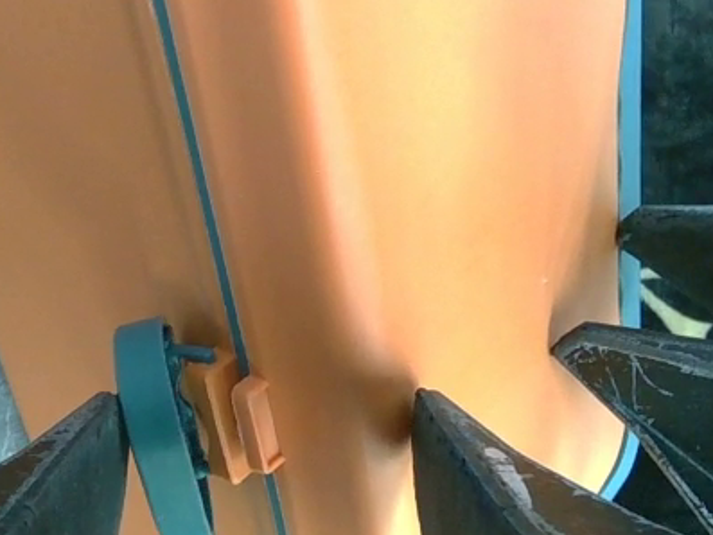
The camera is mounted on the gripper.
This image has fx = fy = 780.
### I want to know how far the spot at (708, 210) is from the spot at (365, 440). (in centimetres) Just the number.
13.1

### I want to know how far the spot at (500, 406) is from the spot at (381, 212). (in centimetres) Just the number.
7.0

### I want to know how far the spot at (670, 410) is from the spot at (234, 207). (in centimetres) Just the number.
11.7

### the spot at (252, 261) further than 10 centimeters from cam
yes

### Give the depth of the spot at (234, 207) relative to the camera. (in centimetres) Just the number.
13.4

